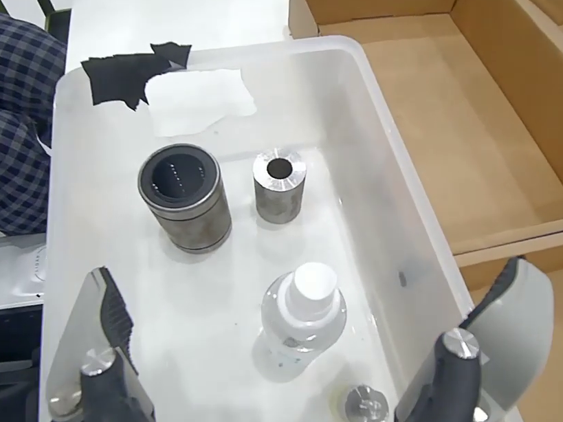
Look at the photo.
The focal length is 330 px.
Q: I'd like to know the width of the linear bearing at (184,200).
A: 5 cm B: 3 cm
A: A
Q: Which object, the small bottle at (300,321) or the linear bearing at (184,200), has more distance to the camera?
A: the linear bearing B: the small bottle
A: A
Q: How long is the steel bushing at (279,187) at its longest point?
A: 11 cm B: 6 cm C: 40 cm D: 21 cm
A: B
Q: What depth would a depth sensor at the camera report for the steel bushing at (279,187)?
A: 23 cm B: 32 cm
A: A
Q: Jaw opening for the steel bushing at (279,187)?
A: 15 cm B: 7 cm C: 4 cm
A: C
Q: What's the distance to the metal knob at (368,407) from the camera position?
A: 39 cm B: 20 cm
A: B
